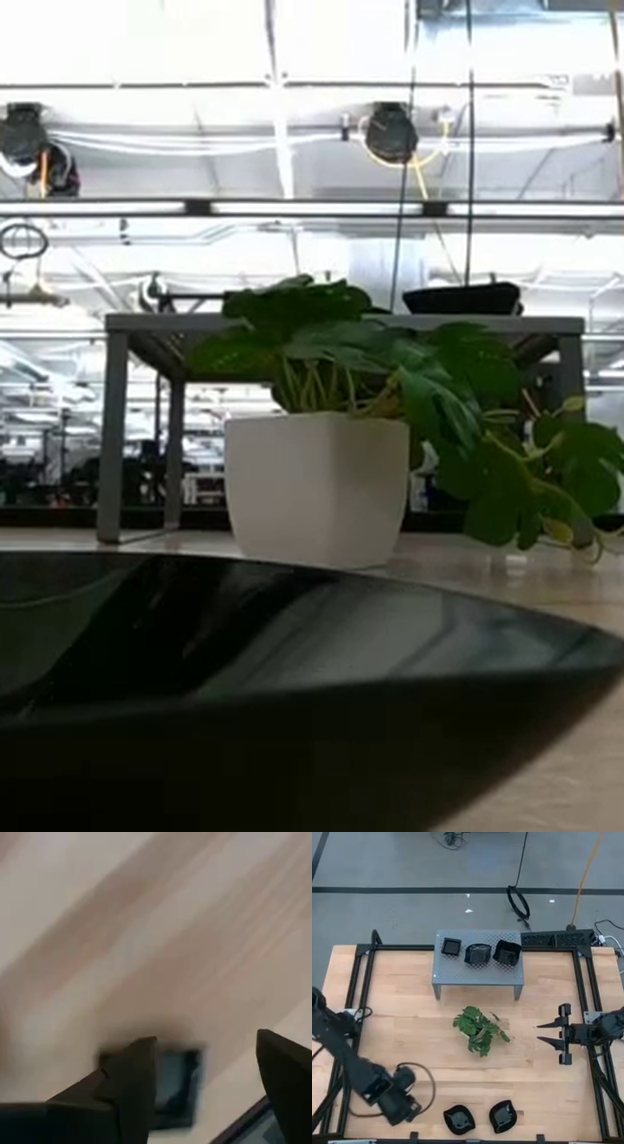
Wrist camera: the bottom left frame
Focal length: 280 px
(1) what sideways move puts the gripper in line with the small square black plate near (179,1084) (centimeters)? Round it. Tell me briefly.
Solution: 1 centimetre left, approximately.
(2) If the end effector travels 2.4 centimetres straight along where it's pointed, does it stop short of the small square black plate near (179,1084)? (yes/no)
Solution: yes
